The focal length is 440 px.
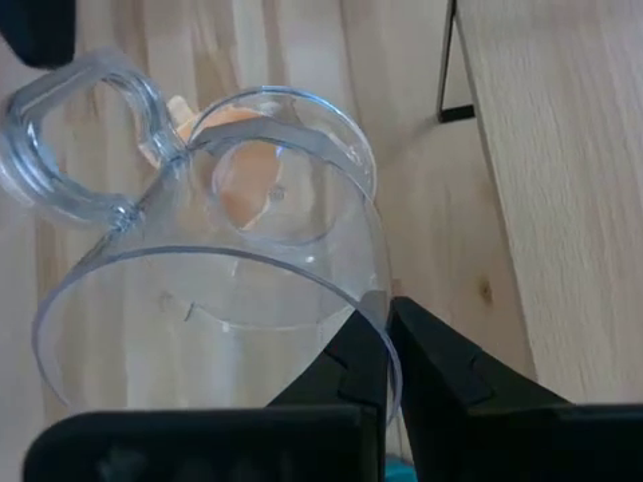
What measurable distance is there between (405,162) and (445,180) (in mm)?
35

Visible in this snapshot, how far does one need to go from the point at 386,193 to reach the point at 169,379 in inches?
9.32

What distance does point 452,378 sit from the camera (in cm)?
6.6

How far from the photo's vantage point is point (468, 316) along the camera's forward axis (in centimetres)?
32.5

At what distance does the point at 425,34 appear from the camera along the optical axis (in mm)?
363

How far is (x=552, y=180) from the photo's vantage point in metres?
0.189

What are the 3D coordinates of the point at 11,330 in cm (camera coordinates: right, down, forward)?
(-27.6, 8.0, 41.1)

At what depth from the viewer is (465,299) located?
0.327 metres

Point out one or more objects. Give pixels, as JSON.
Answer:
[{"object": "handle", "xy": [24, 147]}]

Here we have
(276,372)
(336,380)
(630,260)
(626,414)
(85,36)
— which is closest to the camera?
(626,414)

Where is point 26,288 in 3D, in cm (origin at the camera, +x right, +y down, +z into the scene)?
(-26.6, 4.3, 41.4)

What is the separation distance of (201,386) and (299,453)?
1.178 feet

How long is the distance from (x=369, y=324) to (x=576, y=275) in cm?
14.2

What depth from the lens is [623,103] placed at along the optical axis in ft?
0.605

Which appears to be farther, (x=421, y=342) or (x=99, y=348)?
(x=99, y=348)

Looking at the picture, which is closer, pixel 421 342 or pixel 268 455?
pixel 268 455

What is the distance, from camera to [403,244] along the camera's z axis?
343mm

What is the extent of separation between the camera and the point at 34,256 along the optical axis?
1.370 feet
